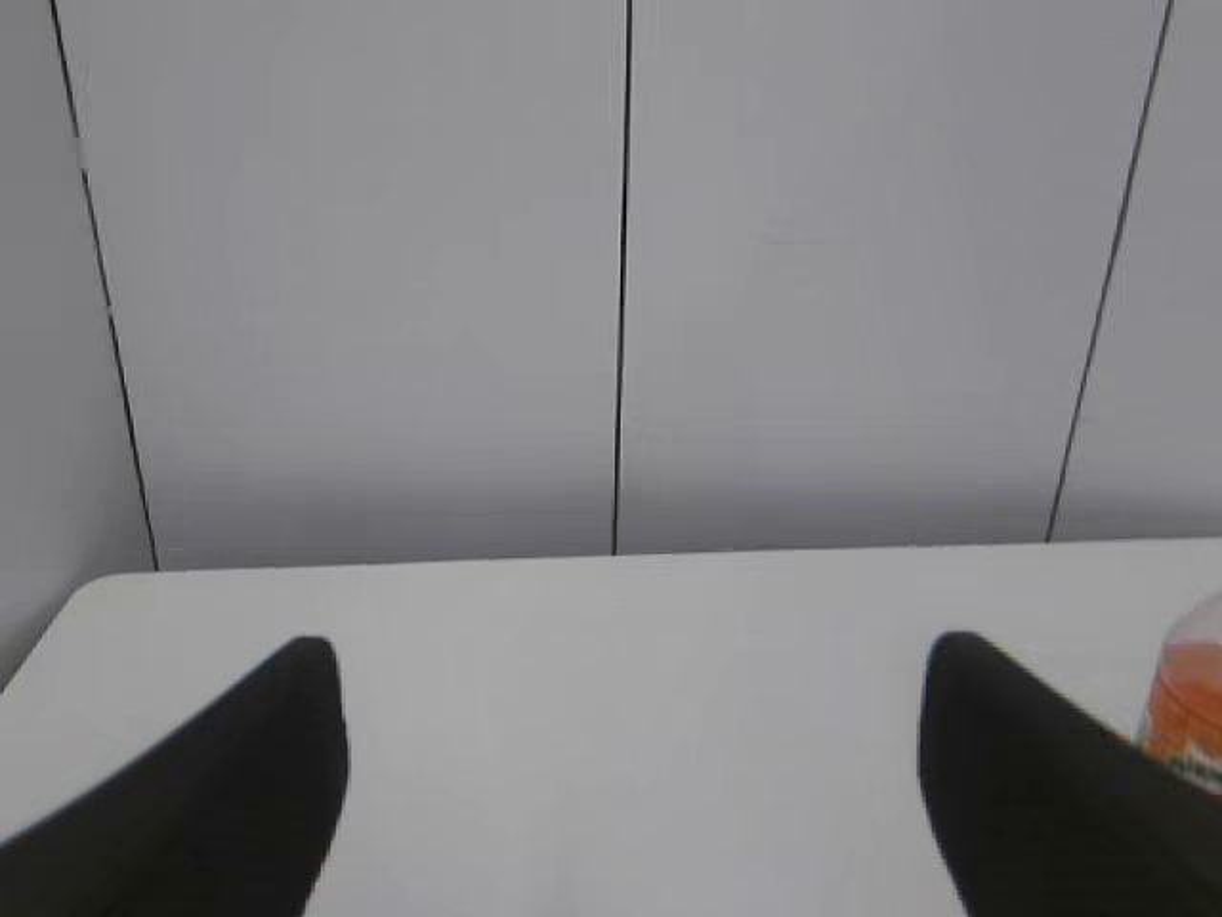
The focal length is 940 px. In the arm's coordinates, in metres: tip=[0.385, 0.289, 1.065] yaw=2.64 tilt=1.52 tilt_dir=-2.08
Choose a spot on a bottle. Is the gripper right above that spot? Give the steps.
Bottle: pixel (1188, 698)
Going straight down, the gripper lands: below the picture
Offset right in the picture ~ 0.182 m
Offset up in the picture ~ 0.146 m
Picture right, in the arm's axes = (cos(yaw), sin(yaw)) = (cos(2.64), sin(2.64)) = (-0.877, 0.481)
Picture up, in the arm's axes = (-sin(yaw), cos(yaw)) = (-0.481, -0.877)
Move = offset right * picture right + offset up * picture up = 0.182 * (-0.877, 0.481) + 0.146 * (-0.481, -0.877) = (-0.230, -0.040) m
New position = tip + move = (0.385, 0.289) + (-0.230, -0.040) = (0.155, 0.249) m
Distance to move = sqrt((-0.230)**2 + (-0.040)**2) = 0.233 m
Lined up (within 0.02 m)? 0.233 >= 0.02, so no
